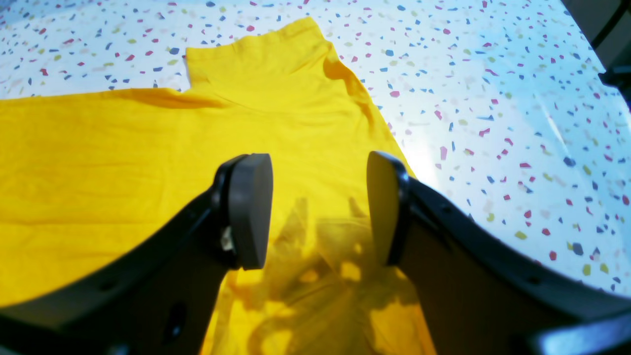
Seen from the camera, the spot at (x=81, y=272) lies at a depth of 24.5 cm.
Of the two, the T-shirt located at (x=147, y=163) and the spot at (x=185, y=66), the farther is the spot at (x=185, y=66).
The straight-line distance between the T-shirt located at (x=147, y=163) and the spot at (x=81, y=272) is 12.0 cm.
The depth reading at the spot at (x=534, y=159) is 33.6 cm.
